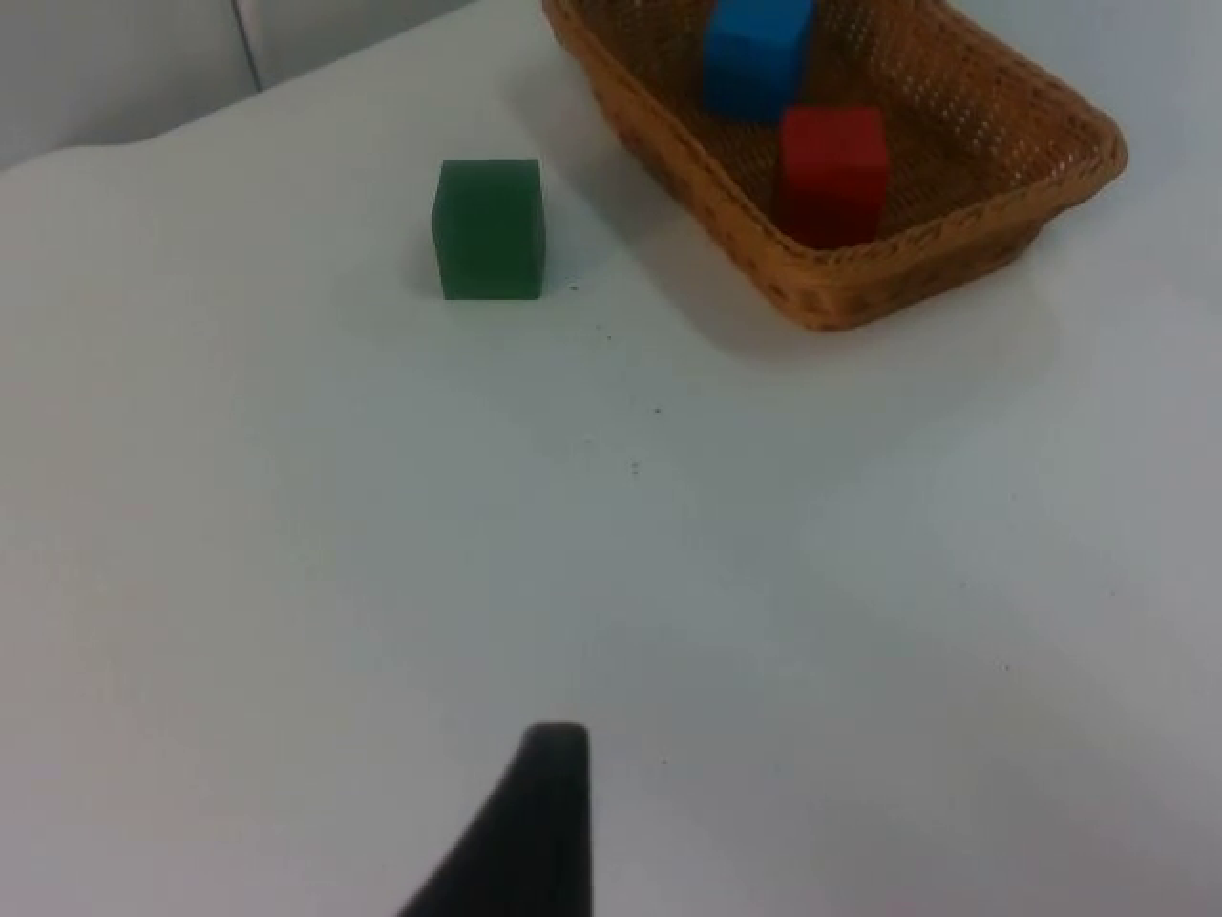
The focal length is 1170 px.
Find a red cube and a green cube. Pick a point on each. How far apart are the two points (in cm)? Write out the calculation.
Red cube: at (835, 170), depth ≈ 55.7 cm
Green cube: at (491, 228), depth ≈ 56.0 cm
Offset across the image ≈ 16.5 cm
Depth offset = 56.0 − 55.7 = 0.3 cm
Distance = √(offset across the image² + depth offset²) = √(16.5² + 0.3²) = 16.5 cm
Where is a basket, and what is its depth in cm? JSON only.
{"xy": [917, 247], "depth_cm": 51.5}
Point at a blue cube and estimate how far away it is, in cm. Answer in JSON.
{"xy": [755, 54], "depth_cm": 63.4}
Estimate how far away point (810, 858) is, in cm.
40.4
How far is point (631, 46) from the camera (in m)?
0.698
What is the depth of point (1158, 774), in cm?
42.0
